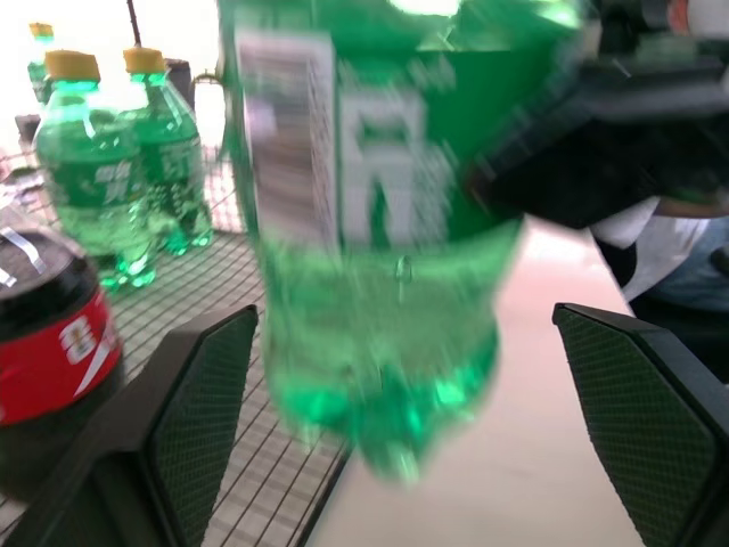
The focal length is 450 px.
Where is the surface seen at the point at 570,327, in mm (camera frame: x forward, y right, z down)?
(98, 45, 11)

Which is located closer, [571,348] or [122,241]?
[571,348]

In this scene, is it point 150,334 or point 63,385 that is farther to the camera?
point 150,334

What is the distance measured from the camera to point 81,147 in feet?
0.897

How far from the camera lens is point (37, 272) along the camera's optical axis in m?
0.152

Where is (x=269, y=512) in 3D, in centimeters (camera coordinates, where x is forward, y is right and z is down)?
(19.7, -4.1, 10.4)

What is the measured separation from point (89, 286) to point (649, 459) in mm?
179

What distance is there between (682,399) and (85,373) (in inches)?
7.17

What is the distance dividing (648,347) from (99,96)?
0.330m

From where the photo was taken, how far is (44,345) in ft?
0.498

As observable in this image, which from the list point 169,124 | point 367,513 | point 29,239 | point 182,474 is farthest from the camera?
point 169,124

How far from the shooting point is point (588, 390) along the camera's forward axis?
0.089 m

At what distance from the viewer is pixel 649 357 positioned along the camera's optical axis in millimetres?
72

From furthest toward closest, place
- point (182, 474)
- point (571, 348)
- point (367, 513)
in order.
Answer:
point (367, 513) > point (571, 348) > point (182, 474)

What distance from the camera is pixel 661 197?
0.107 m

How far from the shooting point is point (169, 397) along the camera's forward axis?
0.063 m

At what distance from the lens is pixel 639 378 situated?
2.86 inches

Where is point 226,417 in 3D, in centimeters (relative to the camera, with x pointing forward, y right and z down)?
(8.3, -2.5, 2.6)

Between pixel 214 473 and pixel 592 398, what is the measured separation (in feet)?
0.235

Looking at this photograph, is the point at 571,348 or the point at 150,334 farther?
the point at 150,334

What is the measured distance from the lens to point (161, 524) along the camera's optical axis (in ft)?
0.201

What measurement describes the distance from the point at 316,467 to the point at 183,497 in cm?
16.4

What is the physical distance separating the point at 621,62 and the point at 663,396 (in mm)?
77
